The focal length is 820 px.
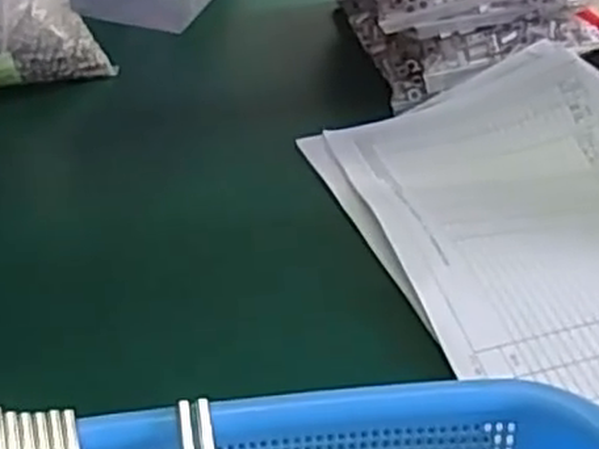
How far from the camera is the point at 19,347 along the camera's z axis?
0.93m

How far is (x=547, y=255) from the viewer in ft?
1.74

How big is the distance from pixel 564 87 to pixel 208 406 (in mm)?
394

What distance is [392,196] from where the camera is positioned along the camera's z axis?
57.5 cm

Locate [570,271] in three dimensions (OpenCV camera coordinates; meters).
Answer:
(0.155, 0.025, 0.519)

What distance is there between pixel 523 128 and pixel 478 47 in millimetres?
71

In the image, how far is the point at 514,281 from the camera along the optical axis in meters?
0.51

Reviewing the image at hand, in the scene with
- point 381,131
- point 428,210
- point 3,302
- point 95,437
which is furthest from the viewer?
point 3,302

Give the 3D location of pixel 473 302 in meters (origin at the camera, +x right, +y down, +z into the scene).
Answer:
(0.097, 0.043, 0.500)

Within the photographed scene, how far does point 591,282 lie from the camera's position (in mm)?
511

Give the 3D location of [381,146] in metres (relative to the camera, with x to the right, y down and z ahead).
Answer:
(0.059, -0.059, 0.629)

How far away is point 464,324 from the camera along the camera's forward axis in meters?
0.49

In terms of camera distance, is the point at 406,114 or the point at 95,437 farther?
the point at 406,114

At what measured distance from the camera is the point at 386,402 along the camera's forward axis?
1.260ft

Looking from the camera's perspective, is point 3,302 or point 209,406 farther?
point 3,302

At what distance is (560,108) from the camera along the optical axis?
62.5 centimetres

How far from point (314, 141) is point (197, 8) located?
25.4cm

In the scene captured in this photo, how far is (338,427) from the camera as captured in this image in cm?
37.7

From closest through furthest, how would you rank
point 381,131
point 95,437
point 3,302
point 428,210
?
point 95,437 → point 428,210 → point 381,131 → point 3,302

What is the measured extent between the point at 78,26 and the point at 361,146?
0.27 metres

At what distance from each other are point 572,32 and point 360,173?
211mm

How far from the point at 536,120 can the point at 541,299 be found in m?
0.17
